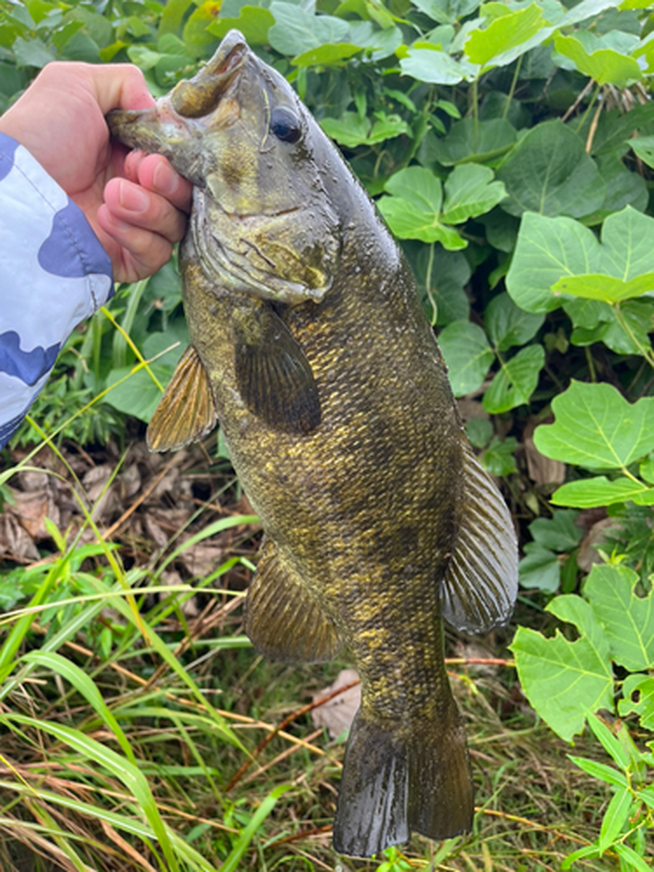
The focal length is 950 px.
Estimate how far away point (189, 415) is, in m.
0.558
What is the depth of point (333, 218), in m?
0.519
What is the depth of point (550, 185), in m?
0.800
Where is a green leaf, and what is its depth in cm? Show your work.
Position in the image: (565, 668)
Opposite edges: (564, 597), (567, 740)
Apparent span = √((567 − 564)² + (740 − 597)²) = 143 px
Physical span ≈ 9.0 cm
Depth = focal length × physical span / apparent span = 950 × 9.0 / 143 = 59.8 cm
